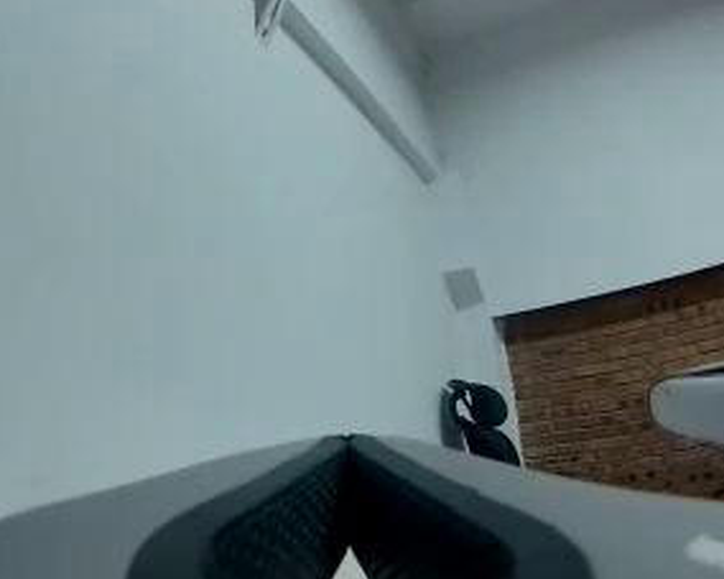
| farther of point [115, 207] and point [210, 233] | Point [210, 233] |
| depth reading for point [429, 42] | 85.8in |
| estimated depth of point [610, 21] | 67.7in |
| true distance point [110, 475] to point [610, 21] | 110.8in |
| depth at point [110, 475] | 14.4in |
| depth reading for point [646, 292] | 64.8in |
| sensor-to-point [271, 187] distance | 29.3in |
